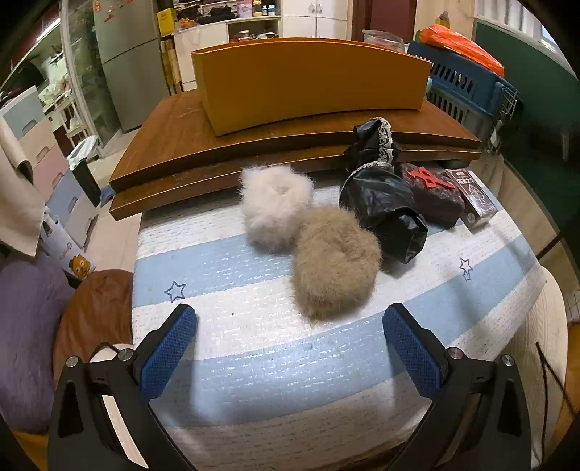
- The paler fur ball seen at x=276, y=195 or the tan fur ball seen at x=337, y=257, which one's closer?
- the tan fur ball
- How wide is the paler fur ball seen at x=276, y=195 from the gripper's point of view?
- Close to 3.6 centimeters.
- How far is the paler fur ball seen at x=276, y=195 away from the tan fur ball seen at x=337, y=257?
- About 5.1 centimeters apart.
